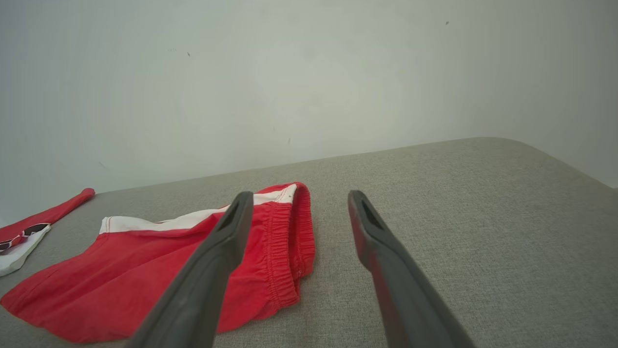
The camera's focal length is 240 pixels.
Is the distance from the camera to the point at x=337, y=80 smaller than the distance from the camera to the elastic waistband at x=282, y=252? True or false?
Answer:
False.
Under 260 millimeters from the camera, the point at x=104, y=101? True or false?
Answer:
False.
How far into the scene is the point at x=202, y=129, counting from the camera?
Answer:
605 millimeters.
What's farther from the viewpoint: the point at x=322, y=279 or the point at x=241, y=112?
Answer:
The point at x=241, y=112.
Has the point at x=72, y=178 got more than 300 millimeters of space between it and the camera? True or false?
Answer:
True.
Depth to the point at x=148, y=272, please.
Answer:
227 millimeters.
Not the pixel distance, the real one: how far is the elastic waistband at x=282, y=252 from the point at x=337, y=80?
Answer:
442 millimeters.
